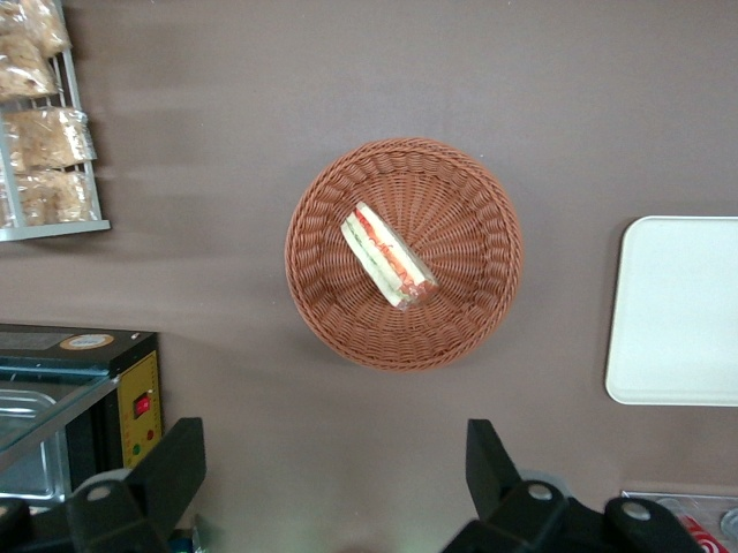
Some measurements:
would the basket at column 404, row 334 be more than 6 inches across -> Yes
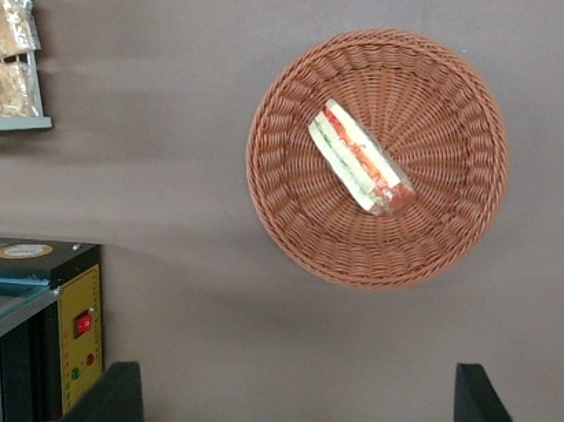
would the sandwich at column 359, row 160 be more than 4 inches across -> No
